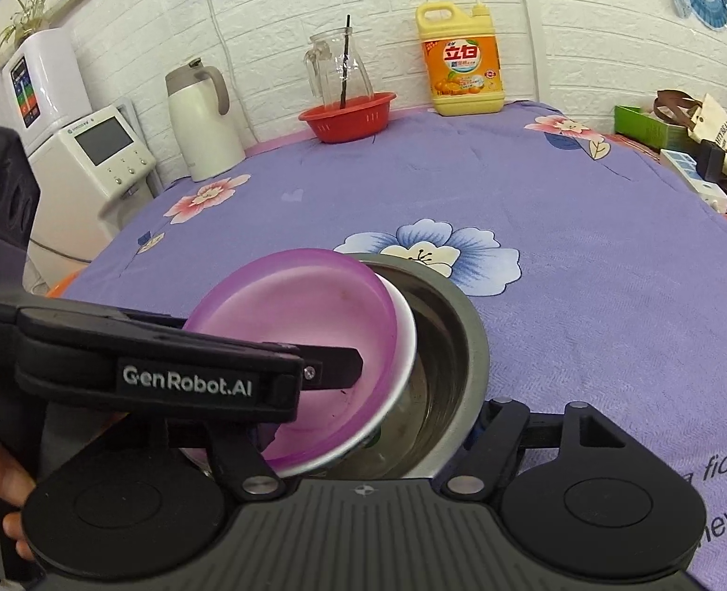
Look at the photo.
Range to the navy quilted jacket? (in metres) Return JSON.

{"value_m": null}

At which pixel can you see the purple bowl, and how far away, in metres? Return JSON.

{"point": [299, 330], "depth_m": 0.152}

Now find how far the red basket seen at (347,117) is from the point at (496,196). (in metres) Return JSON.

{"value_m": 0.347}

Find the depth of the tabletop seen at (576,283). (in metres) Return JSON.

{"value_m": 0.190}

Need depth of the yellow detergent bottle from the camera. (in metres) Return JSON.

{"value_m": 0.517}

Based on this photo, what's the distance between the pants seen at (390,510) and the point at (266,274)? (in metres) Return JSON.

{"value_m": null}

